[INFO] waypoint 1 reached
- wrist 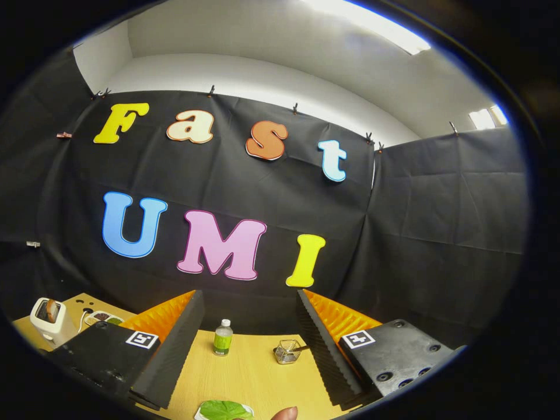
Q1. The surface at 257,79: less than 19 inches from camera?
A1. No.

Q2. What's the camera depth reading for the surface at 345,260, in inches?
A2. 38.6

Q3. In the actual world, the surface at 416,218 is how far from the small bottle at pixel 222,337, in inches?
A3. 40.1

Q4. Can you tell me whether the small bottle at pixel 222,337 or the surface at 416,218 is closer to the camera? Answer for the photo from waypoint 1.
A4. small bottle at pixel 222,337

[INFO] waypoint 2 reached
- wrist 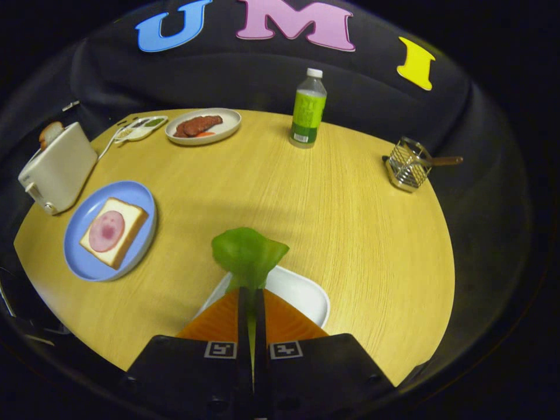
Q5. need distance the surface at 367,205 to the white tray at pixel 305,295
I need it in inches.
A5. 8.3

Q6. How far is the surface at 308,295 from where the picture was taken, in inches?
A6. 7.9

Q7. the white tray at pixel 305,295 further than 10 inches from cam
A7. No.

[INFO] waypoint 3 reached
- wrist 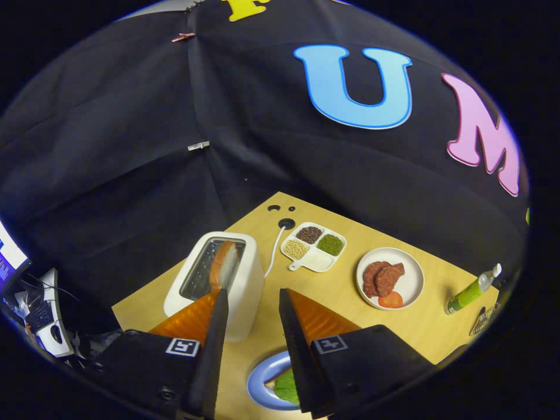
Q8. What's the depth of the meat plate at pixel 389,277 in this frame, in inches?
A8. 15.3

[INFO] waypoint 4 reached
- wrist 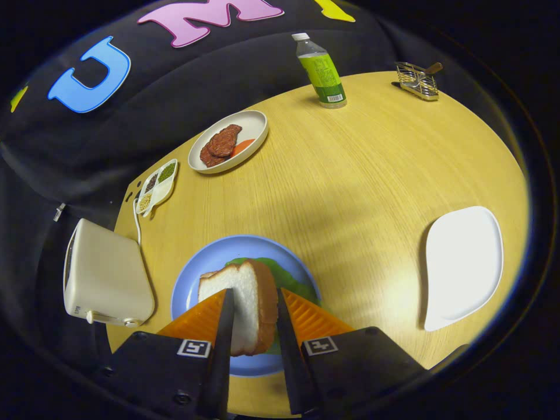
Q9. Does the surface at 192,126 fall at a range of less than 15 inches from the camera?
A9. No.

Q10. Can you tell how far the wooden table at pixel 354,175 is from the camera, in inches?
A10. 9.7

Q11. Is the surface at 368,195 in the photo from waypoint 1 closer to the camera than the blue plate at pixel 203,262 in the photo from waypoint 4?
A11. No.

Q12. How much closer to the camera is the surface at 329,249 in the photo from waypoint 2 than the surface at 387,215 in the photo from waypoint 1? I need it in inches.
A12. 27.1

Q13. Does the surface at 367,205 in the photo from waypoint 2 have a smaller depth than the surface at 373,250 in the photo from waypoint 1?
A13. Yes.

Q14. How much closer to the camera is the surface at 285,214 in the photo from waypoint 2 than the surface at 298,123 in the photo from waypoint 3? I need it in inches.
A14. 11.3

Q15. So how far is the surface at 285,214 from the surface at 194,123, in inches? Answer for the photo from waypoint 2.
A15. 14.3

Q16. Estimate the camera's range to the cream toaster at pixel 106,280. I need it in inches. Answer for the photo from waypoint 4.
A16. 6.8

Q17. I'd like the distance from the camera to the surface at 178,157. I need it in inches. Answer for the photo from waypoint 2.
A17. 14.2

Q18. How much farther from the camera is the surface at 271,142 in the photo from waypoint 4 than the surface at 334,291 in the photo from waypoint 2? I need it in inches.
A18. 5.3

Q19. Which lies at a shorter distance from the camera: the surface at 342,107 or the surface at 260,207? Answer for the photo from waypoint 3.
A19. surface at 342,107

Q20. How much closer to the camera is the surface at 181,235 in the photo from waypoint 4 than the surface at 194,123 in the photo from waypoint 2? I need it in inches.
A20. 3.8

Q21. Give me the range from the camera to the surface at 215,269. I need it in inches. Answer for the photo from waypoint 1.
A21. 29.3

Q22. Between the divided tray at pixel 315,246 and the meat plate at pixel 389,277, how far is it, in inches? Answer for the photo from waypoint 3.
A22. 9.1

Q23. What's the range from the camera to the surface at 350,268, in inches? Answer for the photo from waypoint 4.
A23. 7.5

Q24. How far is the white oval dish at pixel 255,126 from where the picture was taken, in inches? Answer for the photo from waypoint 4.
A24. 15.3

